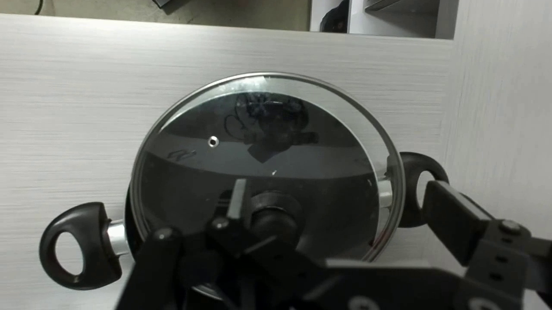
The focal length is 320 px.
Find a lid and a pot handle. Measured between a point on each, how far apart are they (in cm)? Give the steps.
Lid: at (269, 128), depth: about 27.0 cm
Pot handle: at (83, 221), depth: about 28.4 cm
Gap across the image: about 18.6 cm
Depth gap = 28.4 - 27.0 = 1.4 cm
Straight-line distance = sqrt(gap across the image^2 + depth gap^2) = sqrt(18.6^2 + 1.4^2) = 18.7 cm
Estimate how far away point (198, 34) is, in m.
0.348
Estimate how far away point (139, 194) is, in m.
0.285
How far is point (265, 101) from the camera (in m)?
0.265
